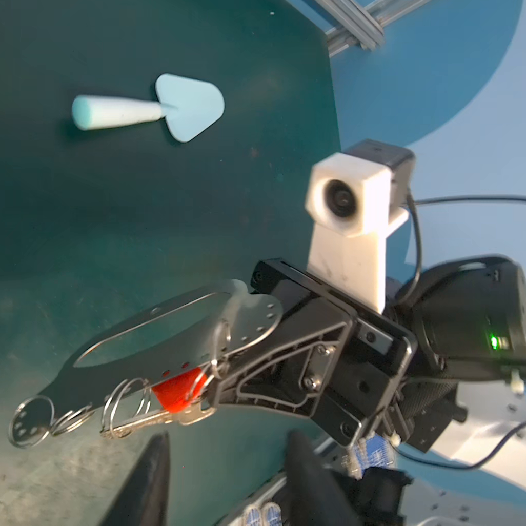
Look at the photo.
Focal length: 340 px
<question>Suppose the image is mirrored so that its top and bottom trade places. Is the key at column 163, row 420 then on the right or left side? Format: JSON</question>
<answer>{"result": "left"}</answer>
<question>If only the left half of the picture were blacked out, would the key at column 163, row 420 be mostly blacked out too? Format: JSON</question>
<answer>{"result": "yes"}</answer>
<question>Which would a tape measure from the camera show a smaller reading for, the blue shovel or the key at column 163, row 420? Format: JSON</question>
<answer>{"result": "the key"}</answer>
